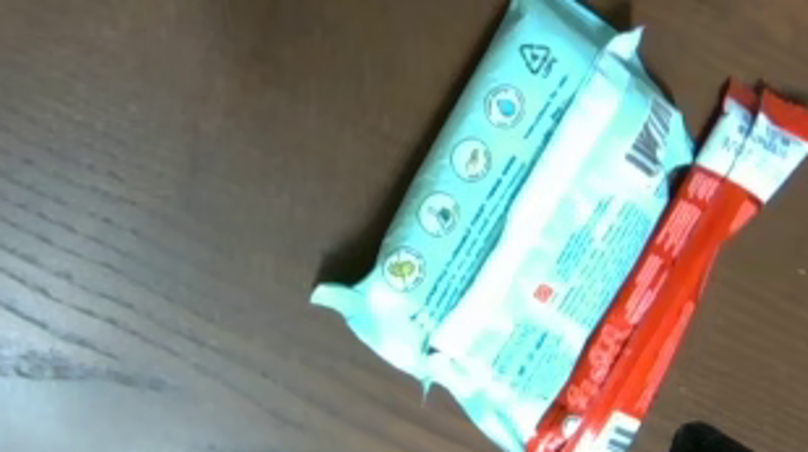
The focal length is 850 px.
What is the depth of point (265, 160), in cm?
26.7
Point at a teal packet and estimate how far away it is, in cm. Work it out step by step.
Position in the image: (539, 192)
Opposite edges: (416, 375), (638, 30)
Size in pixels = sqrt((638 - 416)^2 + (375 - 30)^2) = 410 px
Physical size: about 12.7 cm
Depth = focal length * physical size / size in pixels = 850 * 12.7 / 410 = 26.3 cm
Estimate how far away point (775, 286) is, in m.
0.293
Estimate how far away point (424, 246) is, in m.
0.250
